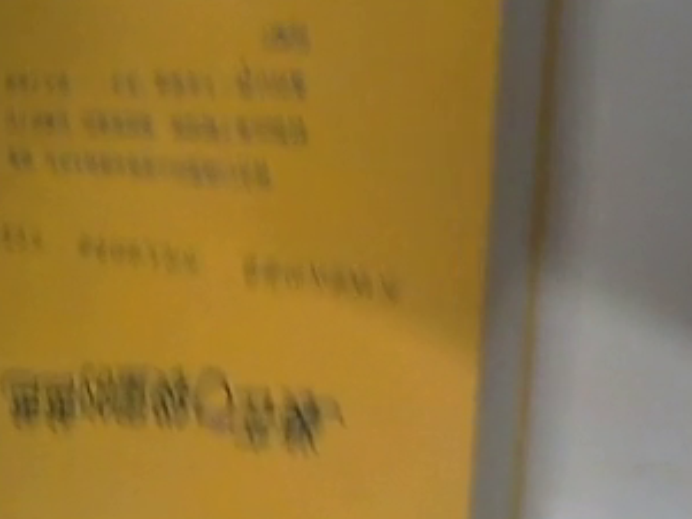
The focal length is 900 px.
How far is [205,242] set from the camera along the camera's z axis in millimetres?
159

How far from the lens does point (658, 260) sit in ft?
0.429

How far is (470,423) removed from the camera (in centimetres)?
13.3

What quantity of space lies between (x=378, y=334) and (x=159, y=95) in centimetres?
5.9

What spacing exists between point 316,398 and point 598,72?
68mm

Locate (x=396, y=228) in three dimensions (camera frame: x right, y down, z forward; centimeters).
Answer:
(0.8, -0.5, 13.7)

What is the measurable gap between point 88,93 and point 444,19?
0.075 m

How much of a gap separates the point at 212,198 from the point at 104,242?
2.9 centimetres

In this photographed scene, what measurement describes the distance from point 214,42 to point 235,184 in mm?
23

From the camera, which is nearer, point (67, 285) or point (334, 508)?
point (334, 508)

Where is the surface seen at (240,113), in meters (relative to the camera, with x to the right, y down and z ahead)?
(-0.017, -0.024, 0.153)

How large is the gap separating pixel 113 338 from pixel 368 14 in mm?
79

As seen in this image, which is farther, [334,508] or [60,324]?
[60,324]

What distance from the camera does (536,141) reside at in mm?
140

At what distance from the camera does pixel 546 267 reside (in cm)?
14.1

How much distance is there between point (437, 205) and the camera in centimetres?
13.3

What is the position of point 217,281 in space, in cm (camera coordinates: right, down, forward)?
(-2.2, 0.4, 15.8)

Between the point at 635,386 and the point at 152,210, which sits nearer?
the point at 635,386

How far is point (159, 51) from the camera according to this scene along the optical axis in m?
0.162

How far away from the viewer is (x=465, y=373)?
13.3 cm

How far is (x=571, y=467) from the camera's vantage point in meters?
0.141
